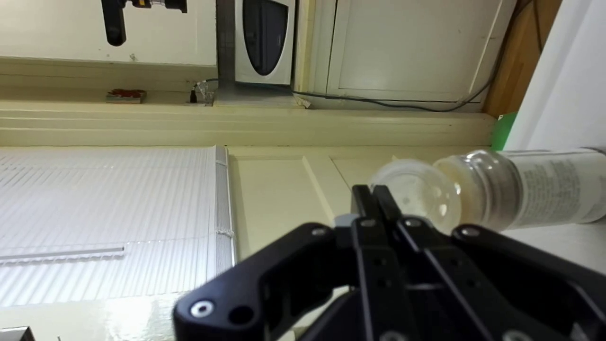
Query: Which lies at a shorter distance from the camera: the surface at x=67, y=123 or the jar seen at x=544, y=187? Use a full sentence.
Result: Of the surface at x=67, y=123 and the jar seen at x=544, y=187, the shallower in depth is the jar seen at x=544, y=187.
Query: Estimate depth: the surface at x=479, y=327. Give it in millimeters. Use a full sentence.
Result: The estimated depth of the surface at x=479, y=327 from the camera is 73 mm.
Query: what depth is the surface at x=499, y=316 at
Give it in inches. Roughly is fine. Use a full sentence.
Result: Looking through the camera, the surface at x=499, y=316 is about 3 in away.
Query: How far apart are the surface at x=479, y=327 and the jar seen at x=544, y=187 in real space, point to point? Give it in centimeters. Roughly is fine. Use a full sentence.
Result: The distance of the surface at x=479, y=327 from the jar seen at x=544, y=187 is about 13 cm.
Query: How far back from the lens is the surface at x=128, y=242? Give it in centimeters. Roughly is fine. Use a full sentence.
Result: In camera coordinates, the surface at x=128, y=242 has a depth of 79 cm.
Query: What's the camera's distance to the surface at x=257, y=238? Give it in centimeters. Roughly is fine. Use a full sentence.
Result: In this image, the depth of the surface at x=257, y=238 is roughly 90 cm.
